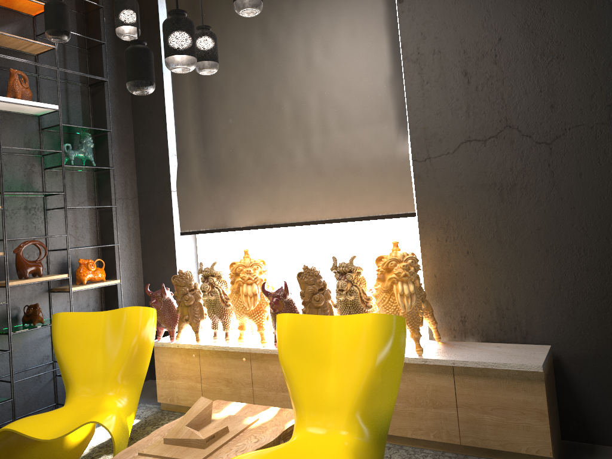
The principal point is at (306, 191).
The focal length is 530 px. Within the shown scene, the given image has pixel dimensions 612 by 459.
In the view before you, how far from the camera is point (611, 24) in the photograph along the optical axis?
7.35ft

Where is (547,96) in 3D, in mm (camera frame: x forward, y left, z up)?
(2988, -1363, 535)

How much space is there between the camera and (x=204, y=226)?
4563 mm

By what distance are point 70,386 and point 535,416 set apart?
8.63 feet

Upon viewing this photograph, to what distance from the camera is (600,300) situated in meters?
2.85

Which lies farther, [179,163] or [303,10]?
[179,163]

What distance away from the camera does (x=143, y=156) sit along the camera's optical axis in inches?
194

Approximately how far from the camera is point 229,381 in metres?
3.64

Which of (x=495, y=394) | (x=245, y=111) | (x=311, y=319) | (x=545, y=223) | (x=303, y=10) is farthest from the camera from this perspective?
(x=245, y=111)

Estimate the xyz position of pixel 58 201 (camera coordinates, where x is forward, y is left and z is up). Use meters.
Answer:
(4.47, 2.10, -0.08)

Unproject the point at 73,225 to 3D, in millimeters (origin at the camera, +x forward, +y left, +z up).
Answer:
(4568, 2012, -297)

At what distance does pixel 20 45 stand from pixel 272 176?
2.25 meters

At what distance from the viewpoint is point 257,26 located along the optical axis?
428cm

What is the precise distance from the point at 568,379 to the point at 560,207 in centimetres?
95

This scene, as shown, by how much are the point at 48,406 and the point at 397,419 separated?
9.39ft

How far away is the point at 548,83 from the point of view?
118 inches

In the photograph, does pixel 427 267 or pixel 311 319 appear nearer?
pixel 311 319

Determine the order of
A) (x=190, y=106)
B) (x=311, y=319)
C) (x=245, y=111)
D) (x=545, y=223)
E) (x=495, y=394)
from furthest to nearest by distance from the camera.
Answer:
(x=190, y=106)
(x=245, y=111)
(x=545, y=223)
(x=495, y=394)
(x=311, y=319)

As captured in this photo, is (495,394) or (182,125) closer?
(495,394)

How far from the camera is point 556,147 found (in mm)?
2964

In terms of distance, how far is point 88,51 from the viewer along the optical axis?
16.0 feet

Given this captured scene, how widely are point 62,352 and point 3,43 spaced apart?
8.13 ft

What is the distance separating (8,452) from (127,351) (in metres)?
0.77
